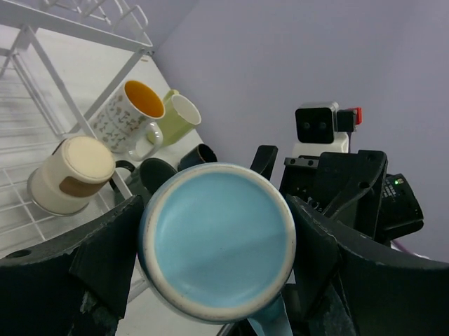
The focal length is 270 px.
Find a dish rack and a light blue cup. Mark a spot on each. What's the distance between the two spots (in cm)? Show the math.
Dish rack: at (33, 127), depth: about 42.7 cm
Light blue cup: at (217, 236), depth: about 11.6 cm
Offset in the image plane: about 31.9 cm
Depth offset = 42.7 - 11.6 = 31.1 cm
Distance = sqrt(offset in the image plane^2 + depth offset^2) = sqrt(31.9^2 + 31.1^2) = 44.6 cm
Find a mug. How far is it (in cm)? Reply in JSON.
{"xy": [133, 110], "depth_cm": 45.6}
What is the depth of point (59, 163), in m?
0.292
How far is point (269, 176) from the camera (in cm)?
28.5
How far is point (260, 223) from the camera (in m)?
0.119
